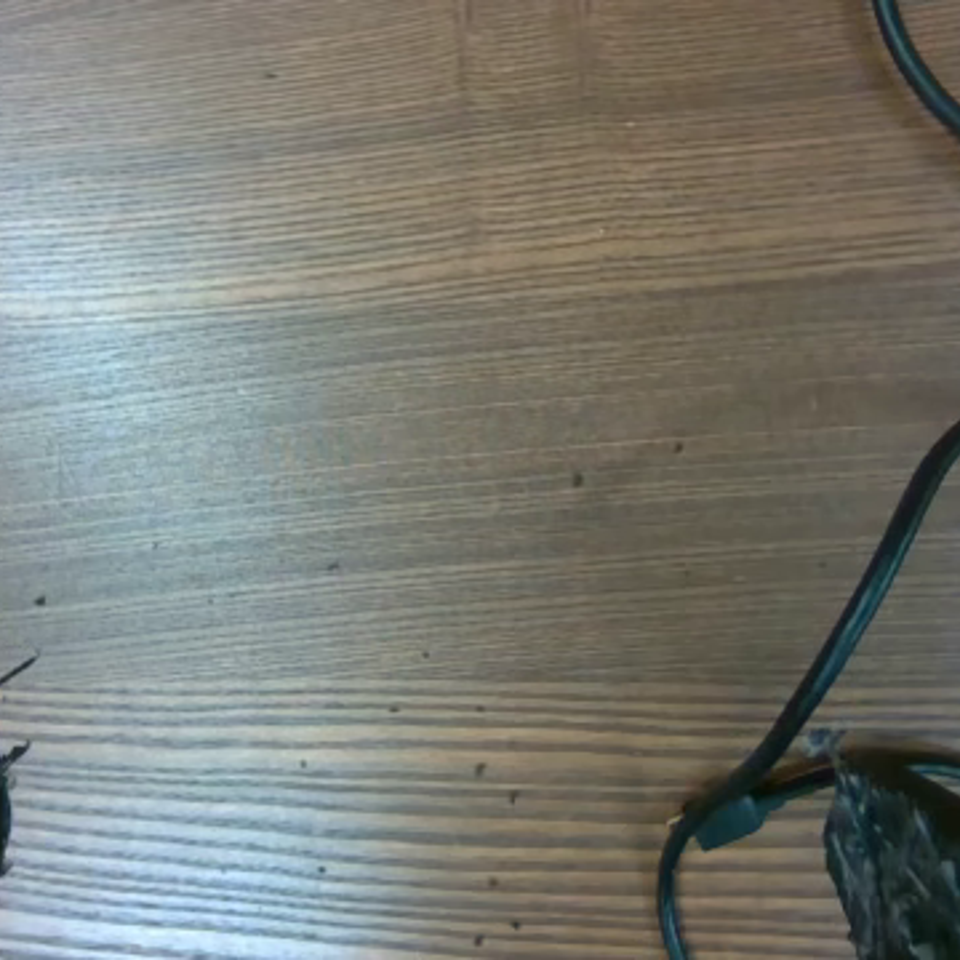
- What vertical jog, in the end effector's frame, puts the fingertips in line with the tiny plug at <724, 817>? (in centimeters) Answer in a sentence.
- You'd move 14.1 centimeters down.
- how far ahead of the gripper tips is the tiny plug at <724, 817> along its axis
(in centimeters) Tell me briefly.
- Around 12.6 centimeters forward.
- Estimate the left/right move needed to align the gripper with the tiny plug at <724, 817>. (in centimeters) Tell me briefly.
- For the tiny plug at <724, 817>: 9.2 centimeters right.
